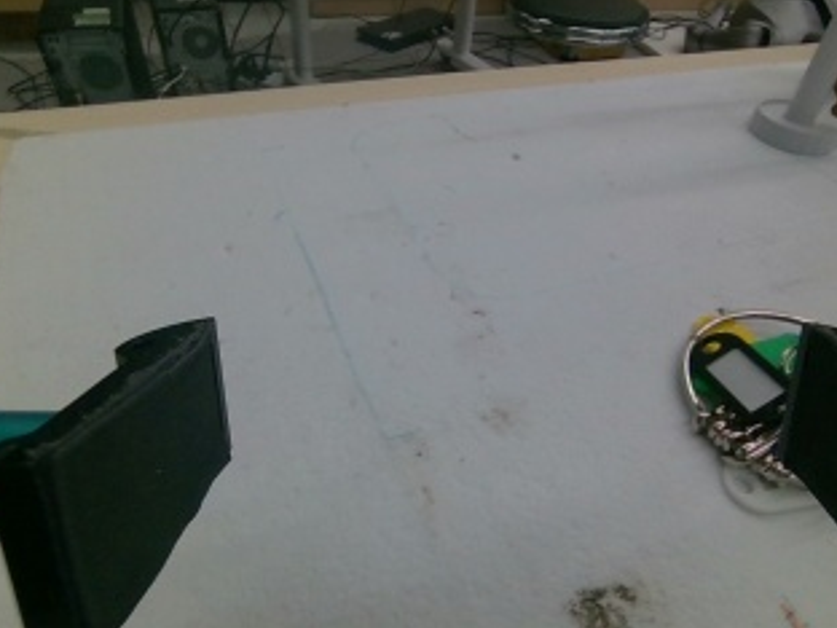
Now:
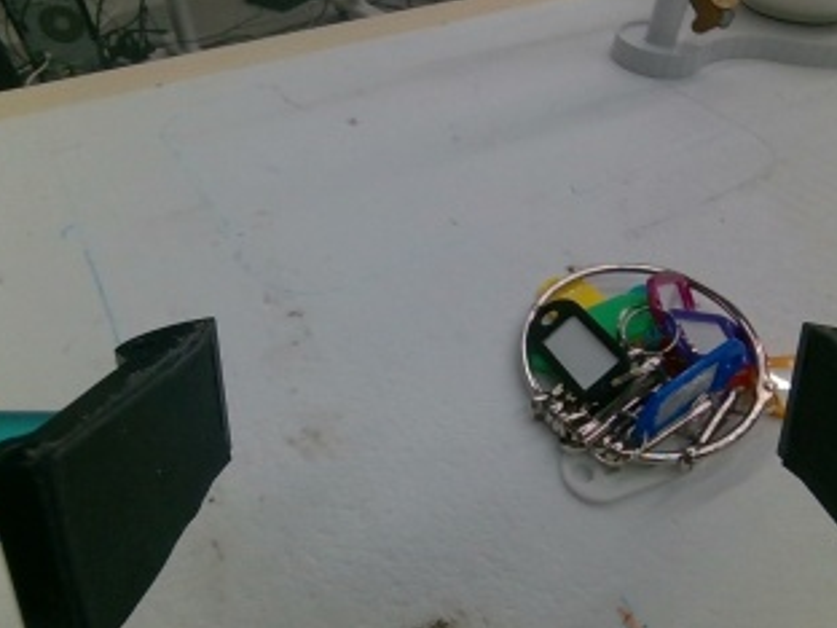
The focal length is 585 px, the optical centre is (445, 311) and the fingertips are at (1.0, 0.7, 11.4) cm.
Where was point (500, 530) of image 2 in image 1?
[670, 520]
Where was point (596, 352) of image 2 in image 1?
[763, 381]
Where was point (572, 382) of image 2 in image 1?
[737, 404]
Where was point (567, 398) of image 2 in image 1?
[730, 418]
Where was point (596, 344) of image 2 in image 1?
[762, 375]
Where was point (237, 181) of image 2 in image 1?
[419, 194]
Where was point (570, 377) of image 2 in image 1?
[734, 399]
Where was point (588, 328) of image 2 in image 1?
[753, 360]
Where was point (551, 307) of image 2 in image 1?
[712, 338]
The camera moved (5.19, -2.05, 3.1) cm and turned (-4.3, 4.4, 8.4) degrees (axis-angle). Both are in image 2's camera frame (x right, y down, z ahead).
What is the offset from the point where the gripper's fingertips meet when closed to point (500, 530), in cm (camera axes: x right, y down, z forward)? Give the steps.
In image 1: (670, 520)
Lens distortion: small
Without the rotation = (670, 520) rotated by (4.3, -4.4, -8.4) degrees = (639, 437)
Parallax in x = 639 - 500 = 139 px
Pixels from centre = 639 - 445 = 194 px
Depth = (focal length · move right - pixels from centre · move ahead) / parallax = (585 · 5.19 - 194 · 3.1) / 139 = (3036.15 - 601.4) / 139 = 2434.75 / 139 = 17.5 cm
Right of the camera = (x - centre x) · depth / focal length = (500 - 445) · 17.5 / 585 = 1.6 cm
Down from the camera = (y - centre y) · depth / focal length = (530 - 311) · 17.5 / 585 = 6.6 cm
From the fingertips = (right, down, depth) - fingertips = (1.6, 6.6, 17.5) - (1.0, 0.7, 11.4) = (0.6, 5.9, 6.1) cm
Between the fingers? no
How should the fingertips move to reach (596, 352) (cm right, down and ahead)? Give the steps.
In image 1: (763, 381)
Lens distortion: small
Without the rotation = (763, 381) rotated by (4.3, -4.4, -8.4) degrees = (710, 293)
Parallax in x = 710 - 596 = 114 px
Pixels from centre = 710 - 445 = 265 px
Depth = (focal length · move right - pixels from centre · move ahead) / parallax = (585 · 5.19 - 265 · 3.1) / 114 = (3036.15 - 821.5) / 114 = 2214.65 / 114 = 19.4 cm
Right of the camera = (x - centre x) · depth / focal length = (596 - 445) · 19.4 / 585 = 5.0 cm
Down from the camera = (y - centre y) · depth / focal length = (352 - 311) · 19.4 / 585 = 1.4 cm
From the fingertips = (right, down, depth) - fingertips = (5.0, 1.4, 19.4) - (1.0, 0.7, 11.4) = (4.0, 0.7, 8.0) cm
Between the fingers? no
